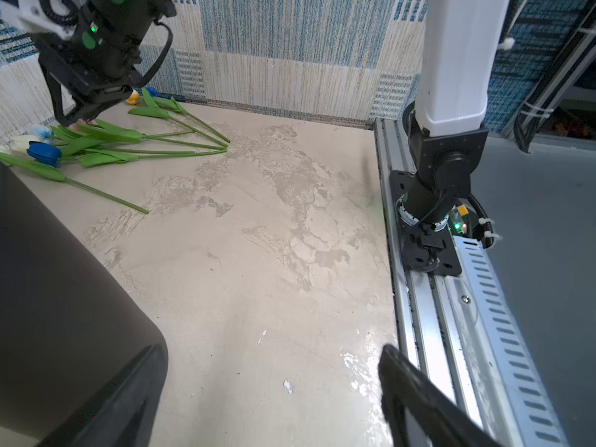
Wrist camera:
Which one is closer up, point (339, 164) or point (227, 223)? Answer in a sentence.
Between point (339, 164) and point (227, 223), the one more in the foreground is point (227, 223).
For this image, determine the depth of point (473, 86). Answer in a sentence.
From the look of it, point (473, 86) is 10.2 inches from the camera.
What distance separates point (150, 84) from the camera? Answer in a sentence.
The distance from the camera to point (150, 84) comes out to 25.8 inches.
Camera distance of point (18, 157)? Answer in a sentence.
Measured from the camera, point (18, 157) is 16.0 inches away.
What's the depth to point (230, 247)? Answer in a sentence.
From the look of it, point (230, 247) is 13.5 inches from the camera.
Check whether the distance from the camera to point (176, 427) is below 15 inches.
yes
